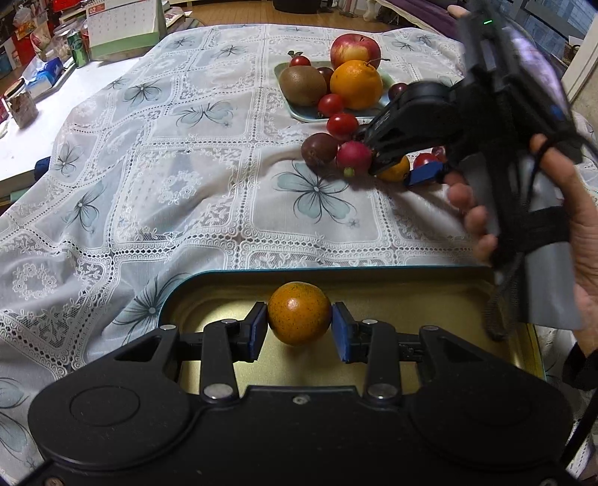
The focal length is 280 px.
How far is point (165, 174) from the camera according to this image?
24.4 cm

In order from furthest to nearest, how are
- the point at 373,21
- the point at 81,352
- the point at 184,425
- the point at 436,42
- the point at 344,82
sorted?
1. the point at 373,21
2. the point at 436,42
3. the point at 344,82
4. the point at 81,352
5. the point at 184,425

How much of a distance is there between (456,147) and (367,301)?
135 millimetres

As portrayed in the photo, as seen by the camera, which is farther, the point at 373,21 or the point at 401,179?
the point at 373,21

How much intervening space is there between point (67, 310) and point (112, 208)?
0.385 feet

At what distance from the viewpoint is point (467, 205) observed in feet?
0.558

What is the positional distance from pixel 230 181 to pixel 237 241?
2.48 inches

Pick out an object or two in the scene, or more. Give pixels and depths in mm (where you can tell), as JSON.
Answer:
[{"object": "gold tin tray", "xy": [373, 283], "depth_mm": 213}, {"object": "speckled orange fruit", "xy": [299, 313], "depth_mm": 135}, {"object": "calendar", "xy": [124, 26]}]

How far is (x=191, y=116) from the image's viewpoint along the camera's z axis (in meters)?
0.283

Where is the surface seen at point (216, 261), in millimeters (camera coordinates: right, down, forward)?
(-66, 13, 206)

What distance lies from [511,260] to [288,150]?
8.77 inches

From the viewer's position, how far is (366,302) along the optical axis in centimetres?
21.3

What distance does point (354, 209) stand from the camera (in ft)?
0.850

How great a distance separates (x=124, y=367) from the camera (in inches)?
2.38

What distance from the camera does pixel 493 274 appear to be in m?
0.215

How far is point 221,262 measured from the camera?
0.678 ft

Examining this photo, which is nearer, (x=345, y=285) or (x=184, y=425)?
(x=184, y=425)

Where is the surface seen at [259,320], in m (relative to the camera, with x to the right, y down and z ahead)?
(-0.019, 0.036, 0.125)
